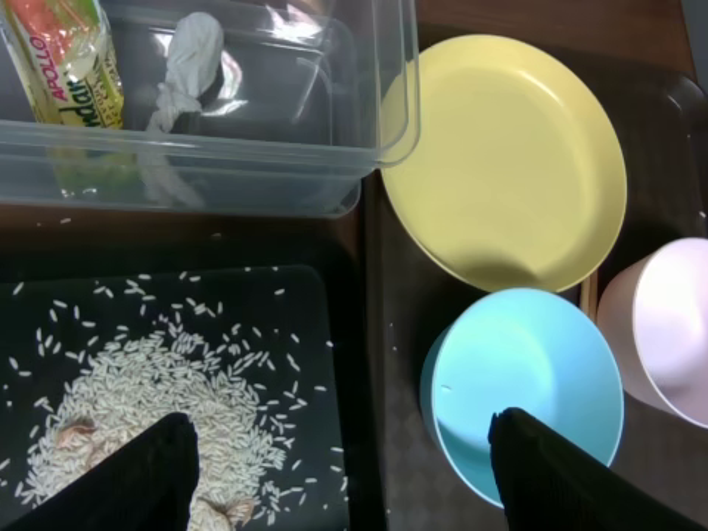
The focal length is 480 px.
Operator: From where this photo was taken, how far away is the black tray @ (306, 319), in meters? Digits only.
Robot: 0.288
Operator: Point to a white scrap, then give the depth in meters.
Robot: (191, 59), 0.270 m
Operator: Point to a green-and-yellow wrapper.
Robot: (58, 59)
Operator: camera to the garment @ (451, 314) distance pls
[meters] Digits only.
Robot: No garment visible
